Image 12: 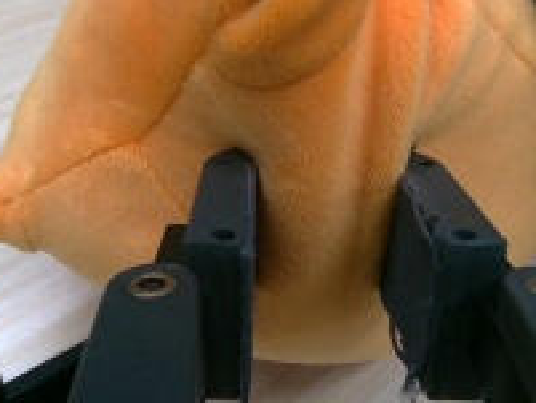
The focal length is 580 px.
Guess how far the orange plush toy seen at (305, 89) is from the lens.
It's 88 mm away.
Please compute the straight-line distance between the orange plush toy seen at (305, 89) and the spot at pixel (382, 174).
Roughly 19 mm.
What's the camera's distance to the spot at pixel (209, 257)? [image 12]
About 76 mm from the camera.
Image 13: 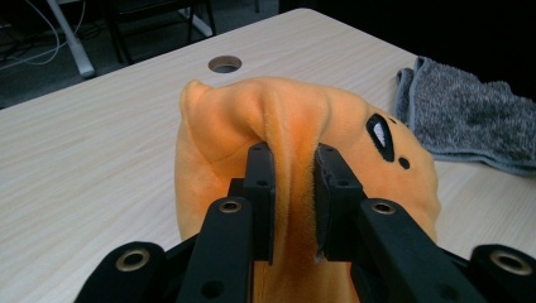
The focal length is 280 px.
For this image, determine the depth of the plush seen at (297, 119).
I'd say 100 mm.
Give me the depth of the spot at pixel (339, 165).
Close to 86 mm.
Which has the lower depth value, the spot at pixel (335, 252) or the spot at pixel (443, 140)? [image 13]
The closer one is the spot at pixel (335, 252).
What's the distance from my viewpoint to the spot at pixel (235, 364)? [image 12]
Roughly 80 mm from the viewpoint.
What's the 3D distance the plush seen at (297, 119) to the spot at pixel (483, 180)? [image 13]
I get 267 mm.
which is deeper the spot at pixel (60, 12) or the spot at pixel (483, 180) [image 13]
The spot at pixel (60, 12) is further.
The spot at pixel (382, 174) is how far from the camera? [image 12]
That's 93 mm.
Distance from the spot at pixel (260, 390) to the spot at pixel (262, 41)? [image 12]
Approximately 109 mm.
